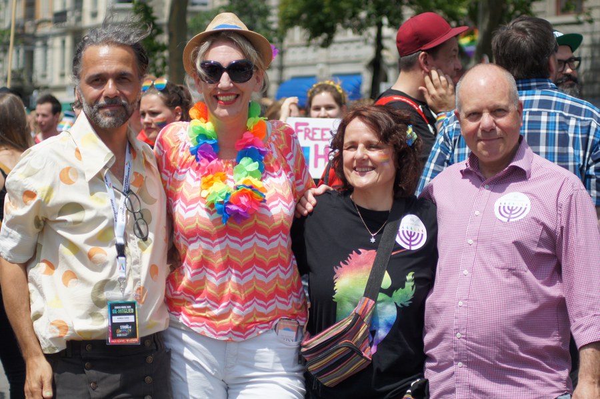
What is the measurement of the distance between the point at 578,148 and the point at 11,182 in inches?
105

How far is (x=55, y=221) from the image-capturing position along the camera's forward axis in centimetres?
295

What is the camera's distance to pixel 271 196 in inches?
132

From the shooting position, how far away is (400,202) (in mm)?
3293

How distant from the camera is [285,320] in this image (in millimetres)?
3293

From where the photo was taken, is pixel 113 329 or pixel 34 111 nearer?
pixel 113 329

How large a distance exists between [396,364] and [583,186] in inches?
43.4

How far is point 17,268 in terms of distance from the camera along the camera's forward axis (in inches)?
118

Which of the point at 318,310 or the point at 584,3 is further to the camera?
the point at 584,3

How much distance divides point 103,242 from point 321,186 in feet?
3.58

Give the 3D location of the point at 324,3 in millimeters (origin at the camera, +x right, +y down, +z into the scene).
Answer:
(776, -6241, 22656)

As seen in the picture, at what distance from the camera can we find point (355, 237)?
323 cm

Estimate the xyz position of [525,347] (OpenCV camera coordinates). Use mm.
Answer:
(921, 607, 2908)

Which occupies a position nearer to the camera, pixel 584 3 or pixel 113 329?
pixel 113 329

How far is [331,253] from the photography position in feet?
10.6

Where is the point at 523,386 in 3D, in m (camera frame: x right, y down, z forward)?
(0.91, 0.76, 2.90)

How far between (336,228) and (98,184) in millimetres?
1078

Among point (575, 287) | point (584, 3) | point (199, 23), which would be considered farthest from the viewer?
point (199, 23)

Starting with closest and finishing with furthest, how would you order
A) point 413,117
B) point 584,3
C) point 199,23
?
point 413,117, point 584,3, point 199,23

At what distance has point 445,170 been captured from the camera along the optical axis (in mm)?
3451

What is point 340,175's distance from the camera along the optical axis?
343cm

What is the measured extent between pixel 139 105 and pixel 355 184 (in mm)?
3365

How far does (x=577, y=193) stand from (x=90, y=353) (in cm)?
213
